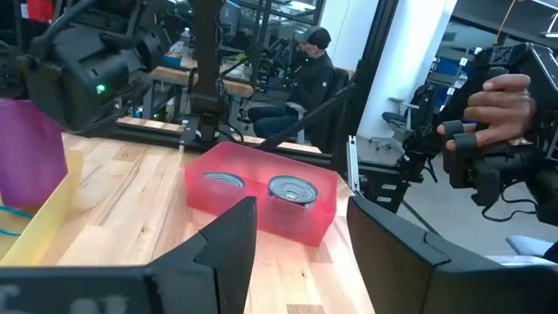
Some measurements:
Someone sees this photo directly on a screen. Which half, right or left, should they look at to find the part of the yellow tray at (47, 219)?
left
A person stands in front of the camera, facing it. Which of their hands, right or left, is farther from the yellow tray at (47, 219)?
left
